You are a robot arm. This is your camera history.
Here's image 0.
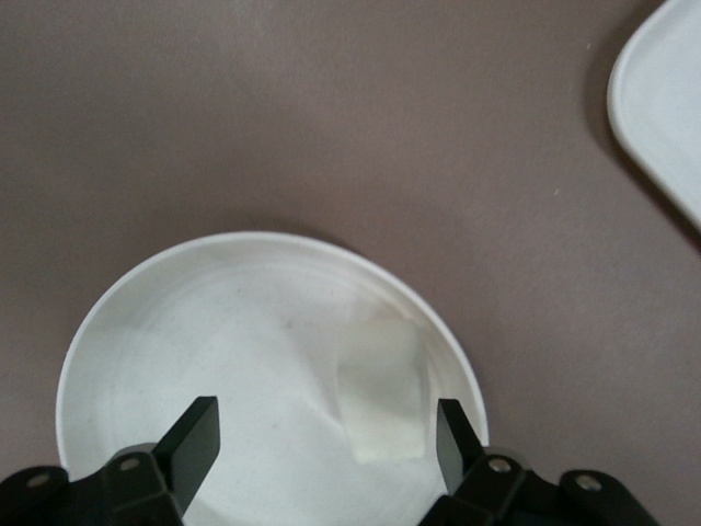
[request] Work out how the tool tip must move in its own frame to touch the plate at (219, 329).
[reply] 2.1 in to the left, then 1.2 in up, then 1.6 in forward
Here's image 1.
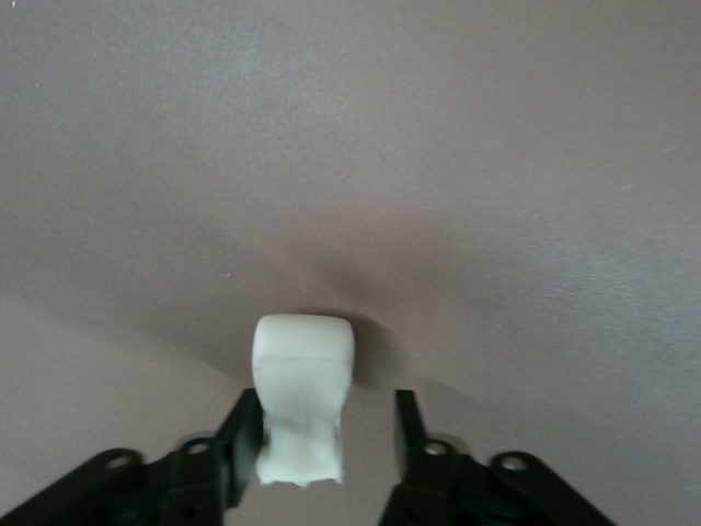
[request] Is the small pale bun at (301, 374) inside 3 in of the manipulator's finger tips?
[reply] yes
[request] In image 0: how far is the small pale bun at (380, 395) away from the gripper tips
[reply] about 1.5 in
